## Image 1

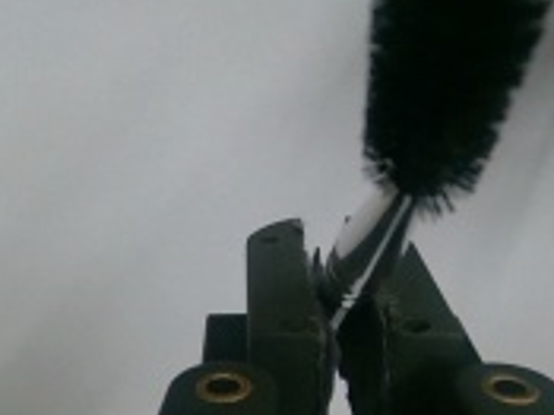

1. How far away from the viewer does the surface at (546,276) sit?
28.0 centimetres.
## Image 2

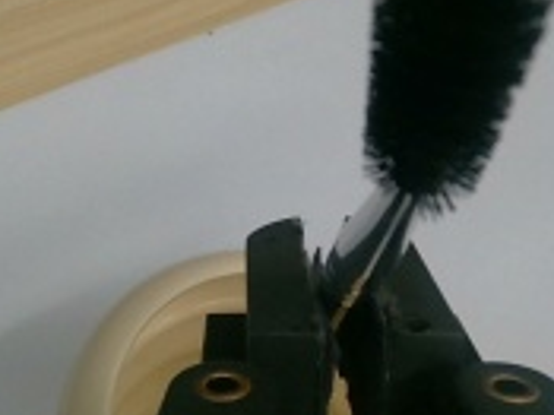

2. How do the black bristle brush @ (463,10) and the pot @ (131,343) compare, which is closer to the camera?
The black bristle brush.
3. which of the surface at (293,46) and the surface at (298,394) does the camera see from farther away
The surface at (293,46).
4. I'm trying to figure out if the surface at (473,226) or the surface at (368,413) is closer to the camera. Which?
The surface at (368,413).
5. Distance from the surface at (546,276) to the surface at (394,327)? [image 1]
21.7 centimetres.
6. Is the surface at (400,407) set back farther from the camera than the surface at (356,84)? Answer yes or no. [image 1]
No.
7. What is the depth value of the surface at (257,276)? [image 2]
10.2 centimetres.
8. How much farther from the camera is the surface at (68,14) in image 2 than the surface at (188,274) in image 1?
13.6 centimetres.
